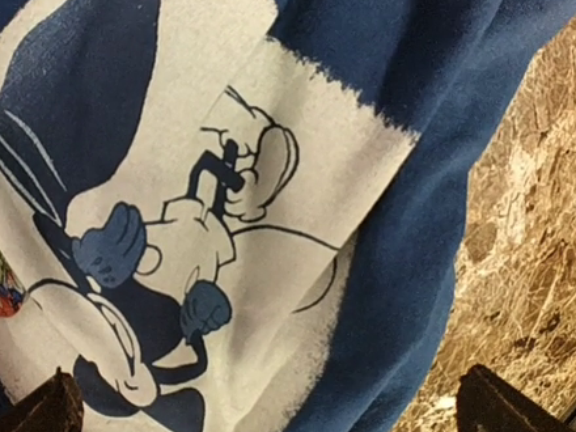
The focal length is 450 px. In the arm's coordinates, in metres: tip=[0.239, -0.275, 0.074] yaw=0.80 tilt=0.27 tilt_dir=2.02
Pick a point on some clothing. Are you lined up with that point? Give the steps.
Clothing: pixel (183, 94)
Going straight down, the gripper lands at: (259, 324)
Offset right in the image: about -0.018 m
Offset up in the image: about 0.067 m
Image right, in the arm's axes = (cos(yaw), sin(yaw)) = (cos(0.80), sin(0.80)) = (0.697, 0.717)
Image up, in the arm's axes = (-sin(yaw), cos(yaw)) = (-0.717, 0.697)
Move = offset right * image right + offset up * image up = -0.018 * (0.697, 0.717) + 0.067 * (-0.717, 0.697) = (-0.061, 0.034) m
Goal = tip + move = (0.239, -0.275) + (-0.061, 0.034) = (0.178, -0.241) m
Length of the move = sqrt((-0.061)^2 + 0.034^2) = 0.070 m
Lined up (within 0.02 m)? 0.070 >= 0.02, so no
